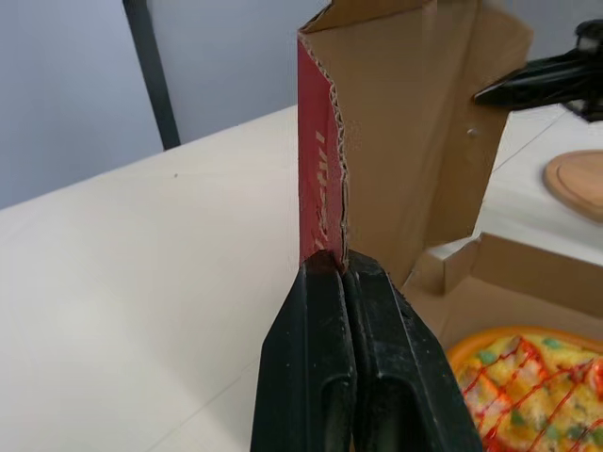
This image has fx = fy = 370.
1. distance from camera to the surface at column 473, row 252 in centimeters? A rough figure will do. Return JSON.
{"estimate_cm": 31}
2. distance camera the surface at column 430, row 159
(Unit: centimeters) A rough figure will do. Return JSON.
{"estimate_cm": 26}
3. depth of the surface at column 483, row 390
(Unit: centimeters) A rough figure will do. Return JSON.
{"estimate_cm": 23}
4. Would the surface at column 553, row 301 be farther from the viewpoint than the surface at column 355, row 285? Return JSON.
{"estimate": true}
